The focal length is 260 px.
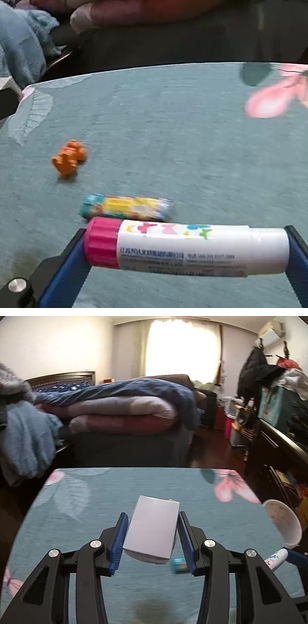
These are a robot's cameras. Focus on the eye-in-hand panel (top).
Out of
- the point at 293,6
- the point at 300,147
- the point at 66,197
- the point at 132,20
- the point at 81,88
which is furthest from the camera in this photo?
the point at 293,6

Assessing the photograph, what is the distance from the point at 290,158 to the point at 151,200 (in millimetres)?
128

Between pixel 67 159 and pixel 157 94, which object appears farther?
pixel 157 94

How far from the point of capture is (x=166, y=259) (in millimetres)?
96

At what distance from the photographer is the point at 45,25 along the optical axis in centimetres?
74.3

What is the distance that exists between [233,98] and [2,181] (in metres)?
0.304

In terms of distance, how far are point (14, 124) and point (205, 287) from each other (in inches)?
15.36

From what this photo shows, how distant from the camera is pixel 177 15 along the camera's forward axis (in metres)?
0.544

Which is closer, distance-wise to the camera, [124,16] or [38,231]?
[38,231]

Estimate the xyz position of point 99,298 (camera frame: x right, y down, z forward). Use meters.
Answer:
(-0.042, 0.103, 0.167)

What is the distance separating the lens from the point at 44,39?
2.441 feet

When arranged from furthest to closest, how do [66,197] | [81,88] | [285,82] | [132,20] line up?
[132,20] > [81,88] > [285,82] > [66,197]

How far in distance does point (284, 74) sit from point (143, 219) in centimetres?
27.2

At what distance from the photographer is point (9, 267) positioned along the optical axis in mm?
202

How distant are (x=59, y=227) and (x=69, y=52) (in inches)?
30.68

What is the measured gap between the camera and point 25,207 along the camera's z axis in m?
0.251

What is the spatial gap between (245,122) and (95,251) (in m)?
0.216

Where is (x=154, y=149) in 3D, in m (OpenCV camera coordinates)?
(0.000, -0.005, 0.265)

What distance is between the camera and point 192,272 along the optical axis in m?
0.096

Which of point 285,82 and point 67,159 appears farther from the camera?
point 285,82

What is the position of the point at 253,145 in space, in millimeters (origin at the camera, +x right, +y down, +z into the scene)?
(94, -8, 236)

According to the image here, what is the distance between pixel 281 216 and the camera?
17.7cm

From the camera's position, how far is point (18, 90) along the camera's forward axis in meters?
0.160
